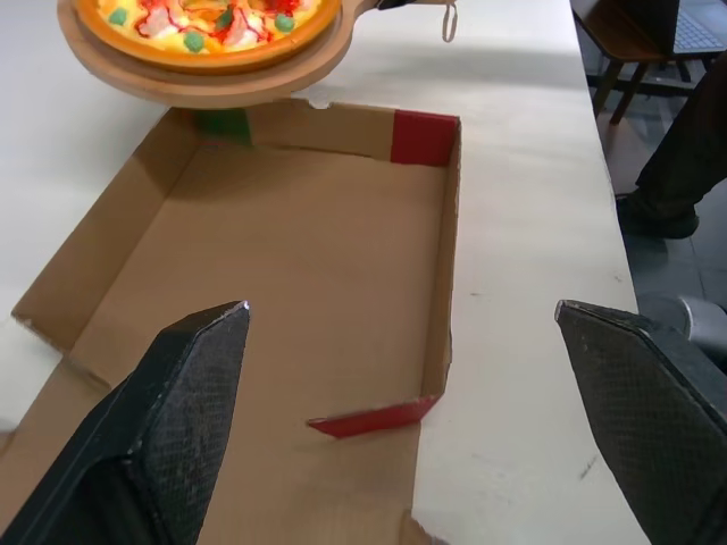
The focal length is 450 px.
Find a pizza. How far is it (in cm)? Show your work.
Position in the image: (195, 27)
Edge pixels: (111, 27), (299, 27)
Span in the image = 299 - 111 = 188 px
Actual span ≈ 11.1 cm
Depth = focal length · actual span / span in the image = 450 · 11.1 / 188 = 26.6 cm
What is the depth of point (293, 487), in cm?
21.0
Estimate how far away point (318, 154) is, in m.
0.35
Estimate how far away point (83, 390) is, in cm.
23.5
